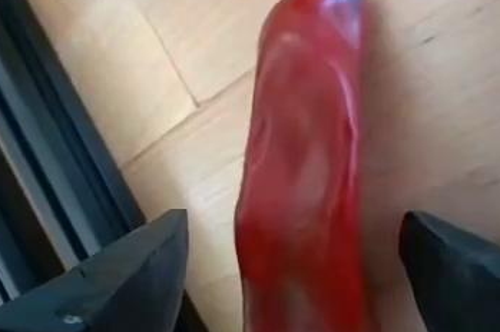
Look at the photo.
Prompt: Splitting the image with a vertical line between the red chili pepper at (x=298, y=211) and the black frame rail at (x=49, y=226), is the red chili pepper at (x=298, y=211) in the left or right part?
Response: Right

Prompt: Which edge of the image, left or right, is the gripper closer to than the black frame rail at (x=49, y=226) is?
Response: Right

